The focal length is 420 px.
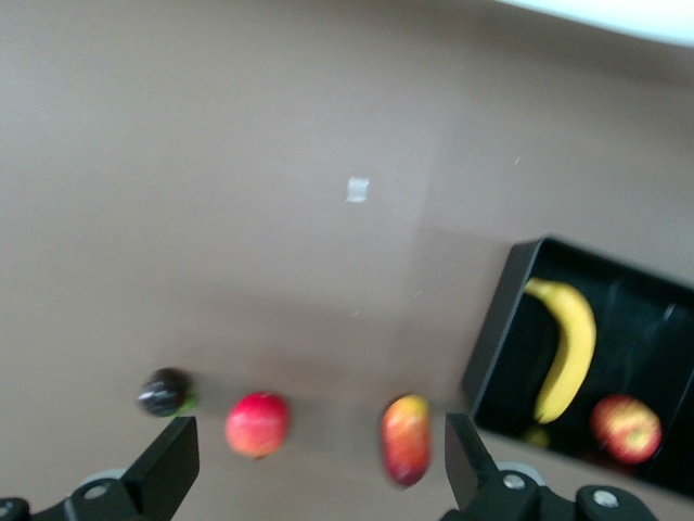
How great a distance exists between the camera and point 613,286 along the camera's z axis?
1.879 ft

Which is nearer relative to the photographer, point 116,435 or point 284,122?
point 284,122

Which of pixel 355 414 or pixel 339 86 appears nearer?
pixel 339 86

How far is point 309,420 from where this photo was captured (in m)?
0.591

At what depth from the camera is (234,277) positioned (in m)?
0.573

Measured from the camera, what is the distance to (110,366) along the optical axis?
1.928 feet

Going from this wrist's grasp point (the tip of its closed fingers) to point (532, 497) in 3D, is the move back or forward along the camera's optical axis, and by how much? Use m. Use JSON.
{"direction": "back", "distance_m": 0.066}

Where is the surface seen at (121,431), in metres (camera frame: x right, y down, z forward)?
(-0.327, 0.238, 0.596)

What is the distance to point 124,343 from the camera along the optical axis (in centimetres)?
58.5

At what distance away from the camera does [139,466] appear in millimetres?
116

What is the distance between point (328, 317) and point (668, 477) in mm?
497

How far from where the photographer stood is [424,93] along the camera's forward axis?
1.801ft

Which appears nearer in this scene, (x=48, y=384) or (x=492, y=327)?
(x=492, y=327)

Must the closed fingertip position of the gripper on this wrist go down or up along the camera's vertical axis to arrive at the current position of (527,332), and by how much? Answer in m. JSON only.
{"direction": "down", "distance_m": 0.031}

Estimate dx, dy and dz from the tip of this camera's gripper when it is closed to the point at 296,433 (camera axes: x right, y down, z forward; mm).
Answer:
(-66, 176, 429)

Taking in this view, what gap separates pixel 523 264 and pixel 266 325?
1.119 feet

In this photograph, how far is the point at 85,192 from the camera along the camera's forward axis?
565mm

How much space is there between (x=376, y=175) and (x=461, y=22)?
224 mm

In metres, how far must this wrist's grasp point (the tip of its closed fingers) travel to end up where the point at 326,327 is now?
0.416

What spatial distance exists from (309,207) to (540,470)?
1.640 ft

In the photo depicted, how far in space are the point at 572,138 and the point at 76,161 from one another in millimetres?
664

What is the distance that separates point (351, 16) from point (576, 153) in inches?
13.60

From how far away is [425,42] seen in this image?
543mm

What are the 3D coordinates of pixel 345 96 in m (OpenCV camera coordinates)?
(-0.007, -0.222, 0.550)

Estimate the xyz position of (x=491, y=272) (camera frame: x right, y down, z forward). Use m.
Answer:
(0.193, 0.011, 0.572)
